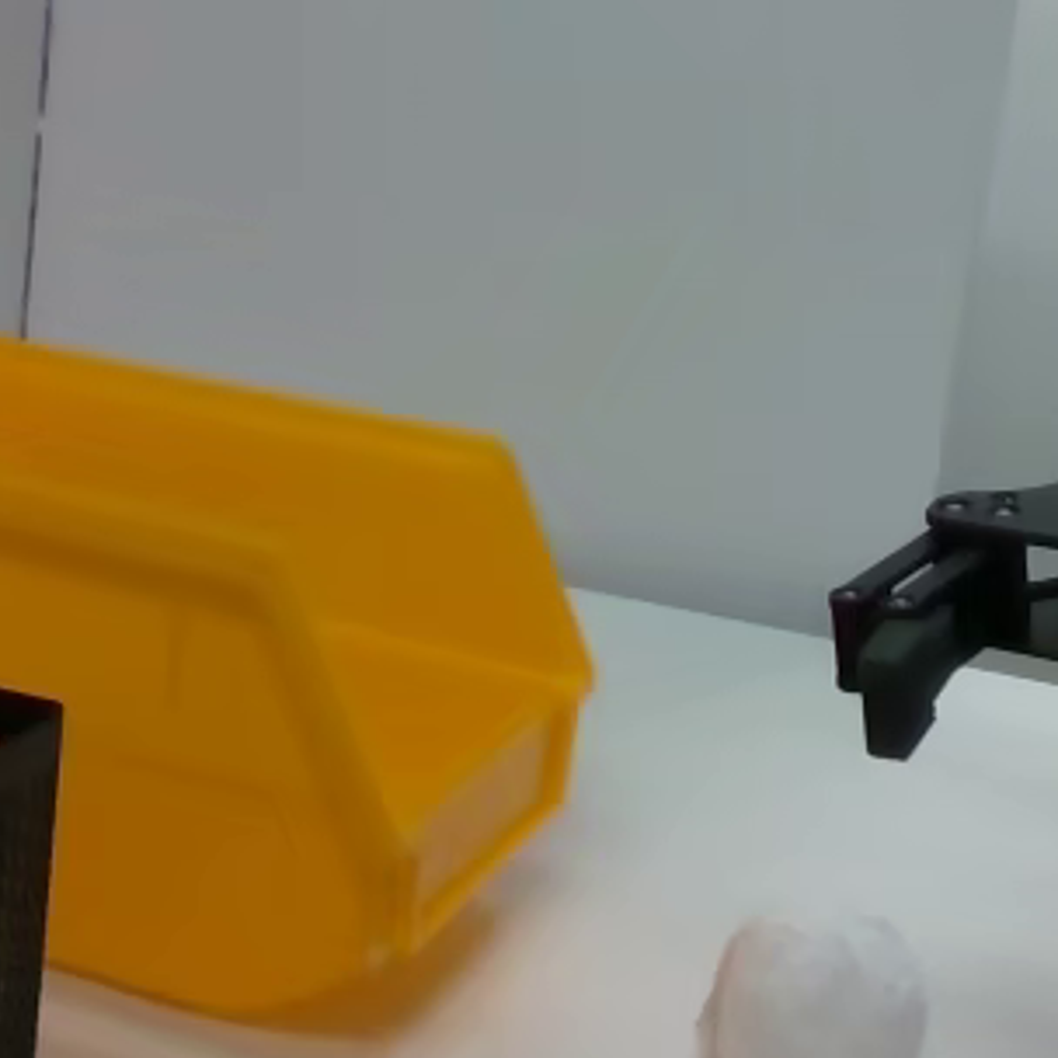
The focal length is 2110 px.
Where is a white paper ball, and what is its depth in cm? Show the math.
Position in the image: (816, 1011)
Edge pixels: (707, 998), (923, 1034)
Apparent size = √((923 - 707)² + (1034 - 998)²) = 219 px
True size ≈ 4.9 cm
Depth = focal length · true size / apparent size = 2110 · 4.9 / 219 = 47.2 cm
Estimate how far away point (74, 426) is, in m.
0.615
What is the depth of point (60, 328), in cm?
92.2
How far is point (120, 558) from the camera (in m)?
0.470
